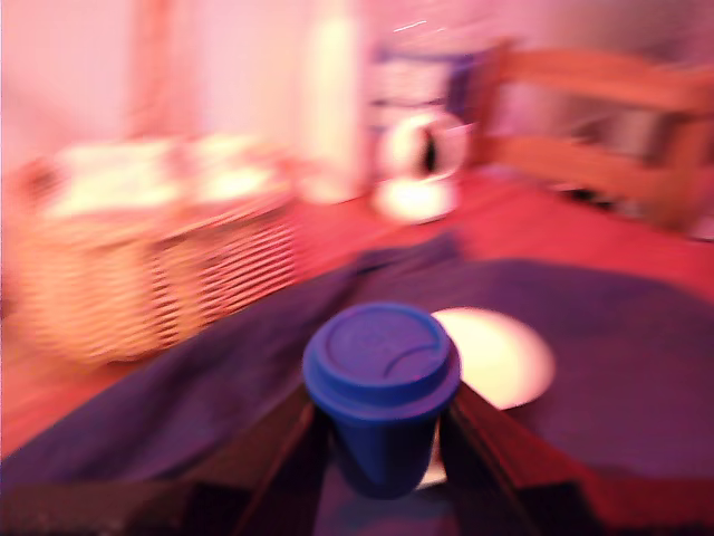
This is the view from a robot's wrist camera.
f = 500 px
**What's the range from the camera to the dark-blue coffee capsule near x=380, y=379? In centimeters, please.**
Estimated at 10.4 centimeters.

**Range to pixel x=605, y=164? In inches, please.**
Somewhere near 29.1 inches.

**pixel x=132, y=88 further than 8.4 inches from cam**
yes

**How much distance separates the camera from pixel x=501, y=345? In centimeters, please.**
Depth: 30.0 centimeters.

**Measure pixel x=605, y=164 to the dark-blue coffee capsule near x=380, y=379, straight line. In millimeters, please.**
Approximately 750 millimeters.

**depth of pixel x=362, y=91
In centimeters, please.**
60.3 centimeters.

